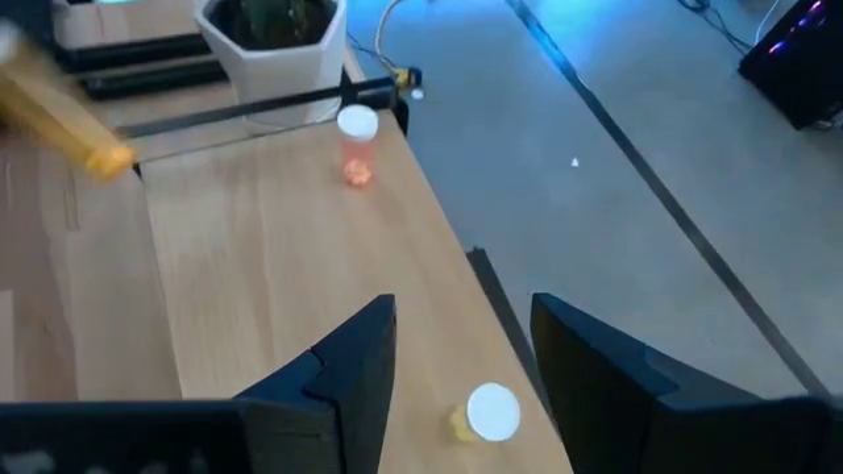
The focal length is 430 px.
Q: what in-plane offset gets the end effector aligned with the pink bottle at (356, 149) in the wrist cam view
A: Left: 62 mm, up: 8 mm
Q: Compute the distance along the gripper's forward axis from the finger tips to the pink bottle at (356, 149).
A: 204 mm
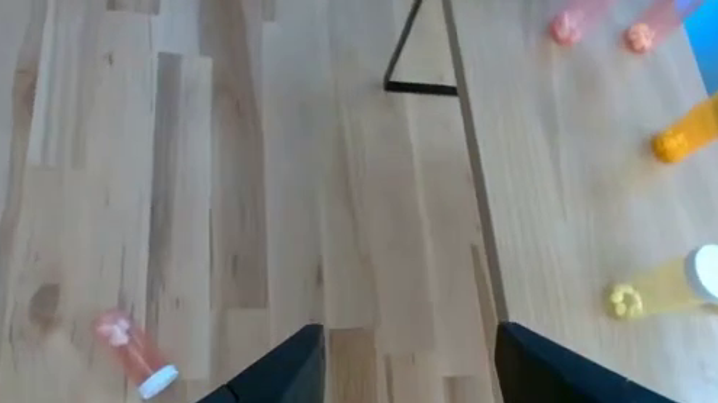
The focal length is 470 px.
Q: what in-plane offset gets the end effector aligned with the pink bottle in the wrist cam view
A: Left: 177 mm, down: 122 mm
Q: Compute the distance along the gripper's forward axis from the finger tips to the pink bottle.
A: 188 mm
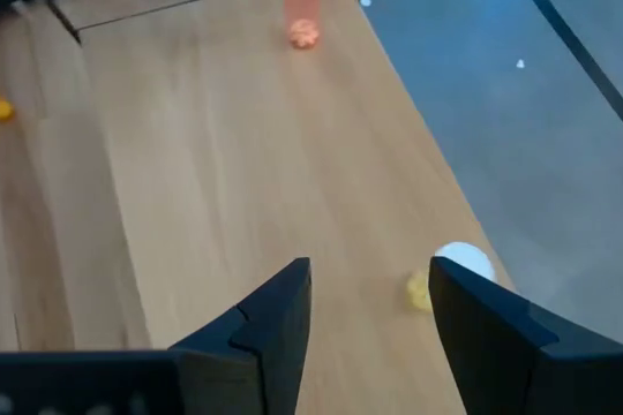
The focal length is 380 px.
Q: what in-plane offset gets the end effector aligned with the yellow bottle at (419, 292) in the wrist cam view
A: Right: 33 mm, down: 60 mm
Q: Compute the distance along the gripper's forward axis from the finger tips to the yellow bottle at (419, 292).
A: 81 mm
